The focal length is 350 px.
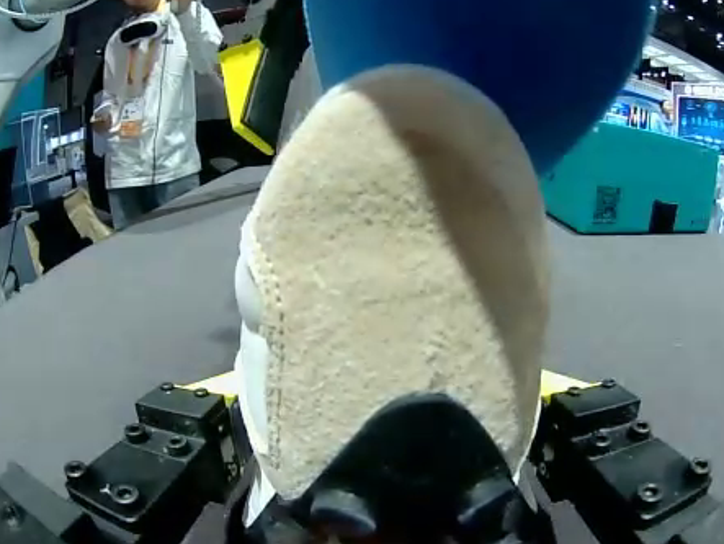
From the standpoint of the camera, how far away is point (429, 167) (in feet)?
0.18

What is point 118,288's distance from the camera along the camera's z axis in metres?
0.25

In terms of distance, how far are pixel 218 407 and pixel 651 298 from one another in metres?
0.30

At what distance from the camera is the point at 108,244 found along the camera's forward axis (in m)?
0.36

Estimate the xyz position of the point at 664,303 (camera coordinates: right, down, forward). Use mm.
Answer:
(241, 32, 200)

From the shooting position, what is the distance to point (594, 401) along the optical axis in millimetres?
69

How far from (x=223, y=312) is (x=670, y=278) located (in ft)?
1.28

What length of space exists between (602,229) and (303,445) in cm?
43.0

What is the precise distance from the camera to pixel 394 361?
0.06m

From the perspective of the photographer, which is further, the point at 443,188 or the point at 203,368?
the point at 203,368

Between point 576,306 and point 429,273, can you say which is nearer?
point 429,273

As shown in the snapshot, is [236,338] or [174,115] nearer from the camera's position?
[236,338]

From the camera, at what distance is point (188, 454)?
0.198ft

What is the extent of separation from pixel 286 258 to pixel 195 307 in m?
0.20

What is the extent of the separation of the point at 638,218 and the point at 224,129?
104.68 inches

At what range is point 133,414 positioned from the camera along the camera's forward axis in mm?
133

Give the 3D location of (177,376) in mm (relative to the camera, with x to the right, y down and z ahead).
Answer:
(-100, 58, 163)

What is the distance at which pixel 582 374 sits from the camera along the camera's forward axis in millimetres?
151

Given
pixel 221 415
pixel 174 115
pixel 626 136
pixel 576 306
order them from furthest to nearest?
pixel 174 115, pixel 626 136, pixel 576 306, pixel 221 415

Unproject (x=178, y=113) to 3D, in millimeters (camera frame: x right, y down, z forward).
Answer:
(-640, -524, 980)

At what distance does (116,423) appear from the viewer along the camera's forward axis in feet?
0.41

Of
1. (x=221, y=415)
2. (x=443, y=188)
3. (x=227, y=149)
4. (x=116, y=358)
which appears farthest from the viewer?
(x=227, y=149)

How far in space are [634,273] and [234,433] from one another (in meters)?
0.34
